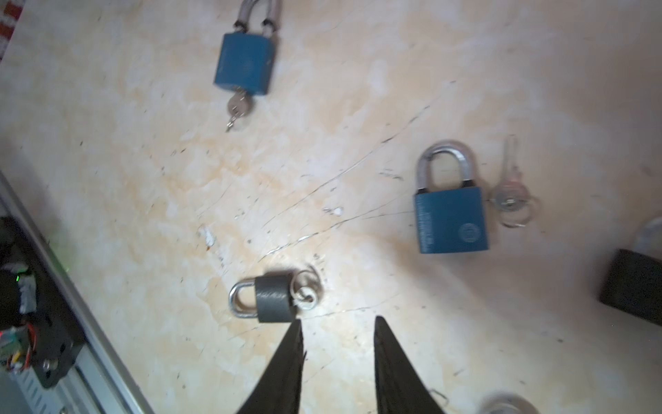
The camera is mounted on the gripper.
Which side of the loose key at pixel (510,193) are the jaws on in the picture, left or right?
left
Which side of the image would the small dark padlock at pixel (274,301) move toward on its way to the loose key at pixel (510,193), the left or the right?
right
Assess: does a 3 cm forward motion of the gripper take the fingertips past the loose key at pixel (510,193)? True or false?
false
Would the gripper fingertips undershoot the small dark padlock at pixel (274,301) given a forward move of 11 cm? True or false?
false
